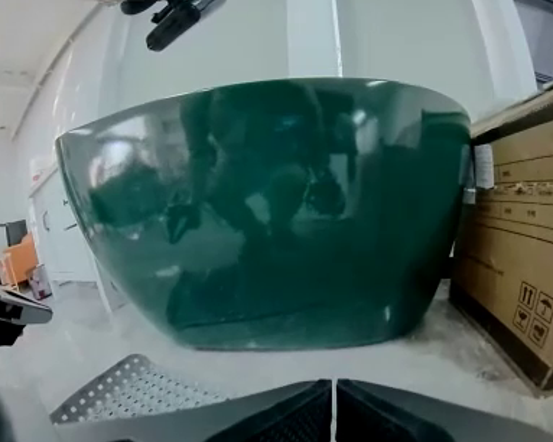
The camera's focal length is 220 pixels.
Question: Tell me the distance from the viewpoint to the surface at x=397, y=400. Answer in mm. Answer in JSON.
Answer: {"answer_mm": 56}

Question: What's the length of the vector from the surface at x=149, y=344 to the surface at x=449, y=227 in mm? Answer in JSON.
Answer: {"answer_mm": 849}

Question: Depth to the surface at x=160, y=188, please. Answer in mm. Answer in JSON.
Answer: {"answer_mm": 410}

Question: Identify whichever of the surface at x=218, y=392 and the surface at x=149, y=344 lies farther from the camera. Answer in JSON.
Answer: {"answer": "surface at x=149, y=344"}

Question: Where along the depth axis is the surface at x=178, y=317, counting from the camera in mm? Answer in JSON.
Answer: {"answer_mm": 486}

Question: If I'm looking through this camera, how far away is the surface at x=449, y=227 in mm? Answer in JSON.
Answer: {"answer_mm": 351}

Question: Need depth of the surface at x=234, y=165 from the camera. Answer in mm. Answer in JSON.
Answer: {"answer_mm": 373}

